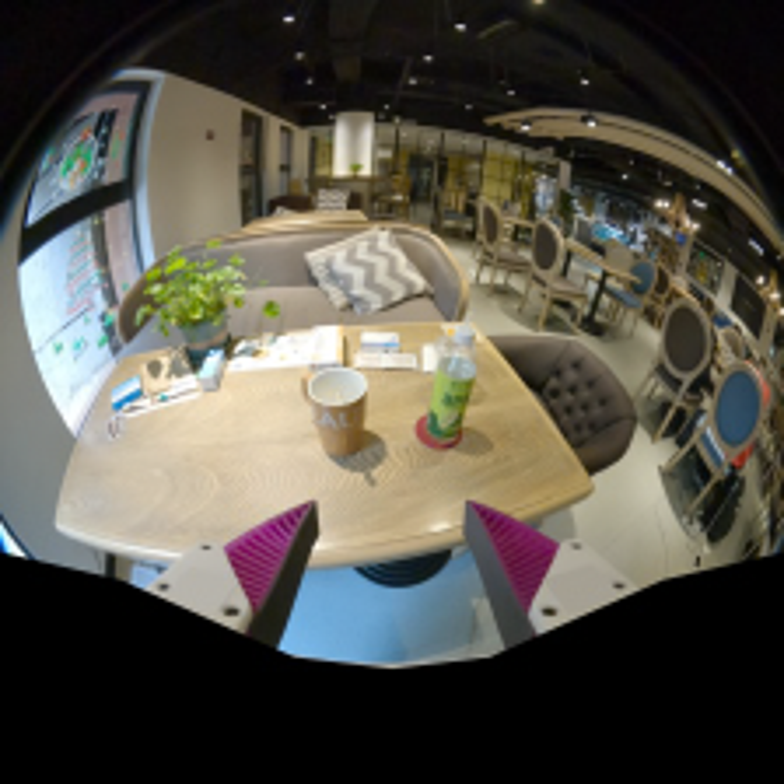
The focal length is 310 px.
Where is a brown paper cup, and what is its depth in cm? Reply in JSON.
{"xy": [337, 411], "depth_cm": 42.7}
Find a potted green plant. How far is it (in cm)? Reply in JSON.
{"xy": [197, 295], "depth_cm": 56.4}
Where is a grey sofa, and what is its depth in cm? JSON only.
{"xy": [285, 260], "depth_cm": 149.4}
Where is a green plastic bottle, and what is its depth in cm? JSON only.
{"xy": [453, 383], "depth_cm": 45.1}
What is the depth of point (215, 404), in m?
0.57
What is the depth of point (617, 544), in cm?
98.8
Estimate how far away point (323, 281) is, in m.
1.46
